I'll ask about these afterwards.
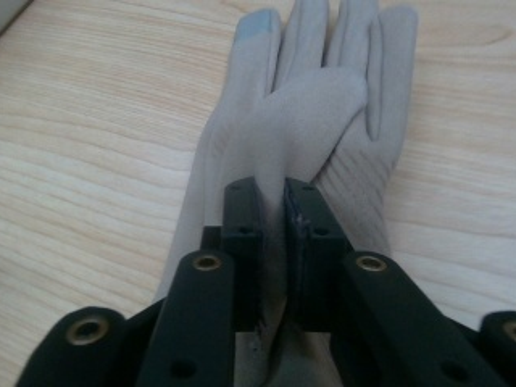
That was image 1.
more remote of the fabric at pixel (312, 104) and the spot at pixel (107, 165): The spot at pixel (107, 165).
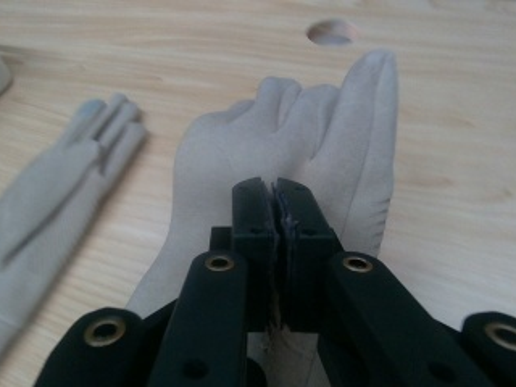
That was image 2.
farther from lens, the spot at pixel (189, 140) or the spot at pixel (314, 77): The spot at pixel (314, 77).
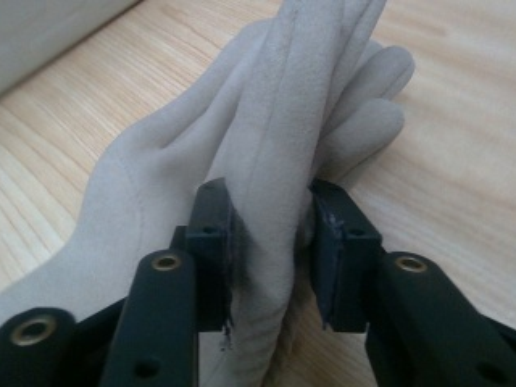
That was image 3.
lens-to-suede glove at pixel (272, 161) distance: 0.09 metres.
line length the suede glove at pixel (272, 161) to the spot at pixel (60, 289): 0.08 metres.
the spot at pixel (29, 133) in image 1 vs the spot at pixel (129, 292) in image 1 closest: The spot at pixel (129, 292) in image 1.
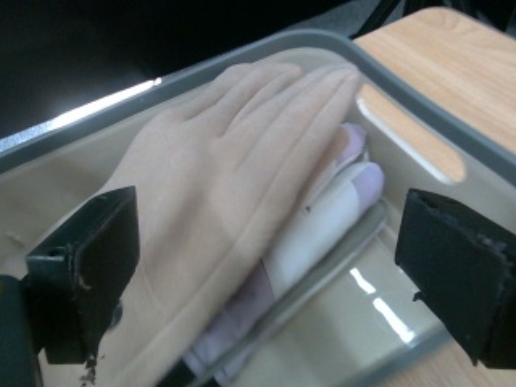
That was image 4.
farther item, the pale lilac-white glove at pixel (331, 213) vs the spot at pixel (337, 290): The spot at pixel (337, 290).
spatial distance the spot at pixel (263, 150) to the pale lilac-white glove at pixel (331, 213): 0.06 metres.
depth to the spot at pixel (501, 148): 0.16 metres.
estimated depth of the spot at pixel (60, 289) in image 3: 0.10 metres.
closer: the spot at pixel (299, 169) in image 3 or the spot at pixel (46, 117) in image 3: The spot at pixel (299, 169) in image 3.
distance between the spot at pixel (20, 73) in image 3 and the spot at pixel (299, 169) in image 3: 0.18 metres.
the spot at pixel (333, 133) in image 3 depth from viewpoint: 0.10 metres.
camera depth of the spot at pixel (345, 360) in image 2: 0.07 metres.
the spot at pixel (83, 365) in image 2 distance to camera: 0.05 metres.
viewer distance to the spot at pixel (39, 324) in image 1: 0.12 metres.
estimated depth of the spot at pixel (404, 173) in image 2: 0.24 metres.
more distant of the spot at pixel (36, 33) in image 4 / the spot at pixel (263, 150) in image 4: The spot at pixel (36, 33) in image 4.
